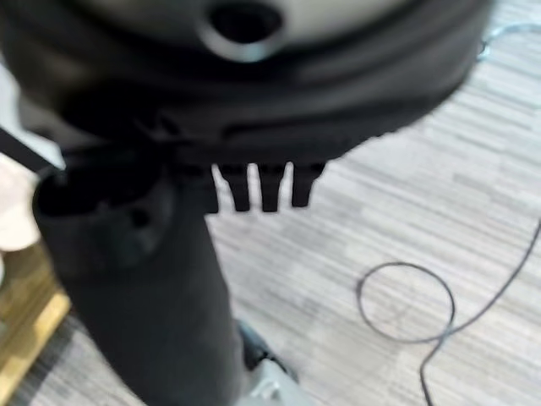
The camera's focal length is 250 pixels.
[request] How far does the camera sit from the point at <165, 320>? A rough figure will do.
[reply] Around 3 in.
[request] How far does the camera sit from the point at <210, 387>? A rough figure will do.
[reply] Around 4 in.
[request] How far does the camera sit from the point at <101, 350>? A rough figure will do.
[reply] Around 3 in.
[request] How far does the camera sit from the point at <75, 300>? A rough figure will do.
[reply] Around 3 in.
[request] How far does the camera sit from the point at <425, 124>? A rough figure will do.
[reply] Around 28 in.
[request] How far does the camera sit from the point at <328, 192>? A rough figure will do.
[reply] Around 26 in.
